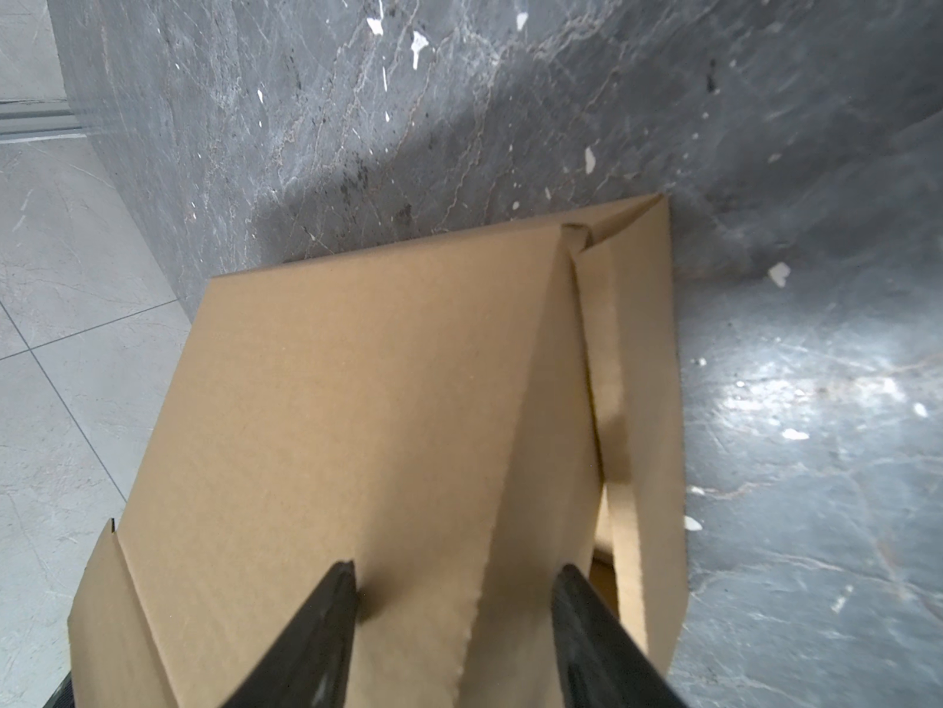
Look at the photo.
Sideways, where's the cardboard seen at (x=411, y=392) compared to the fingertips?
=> left by 1.4 cm
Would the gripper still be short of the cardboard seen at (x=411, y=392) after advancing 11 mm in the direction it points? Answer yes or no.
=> yes
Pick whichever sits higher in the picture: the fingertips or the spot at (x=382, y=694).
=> the fingertips
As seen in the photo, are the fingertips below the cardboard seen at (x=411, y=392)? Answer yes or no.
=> yes
